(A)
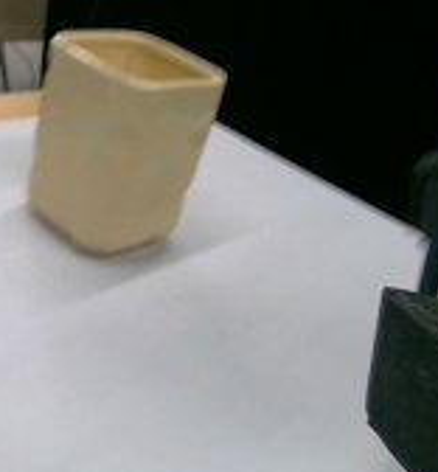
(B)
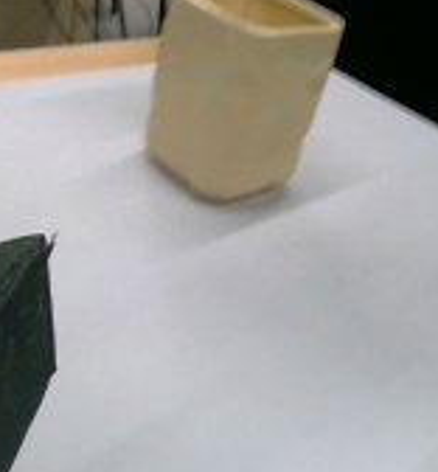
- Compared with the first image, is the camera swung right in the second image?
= no
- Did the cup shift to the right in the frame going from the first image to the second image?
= yes
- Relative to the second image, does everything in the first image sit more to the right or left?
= left
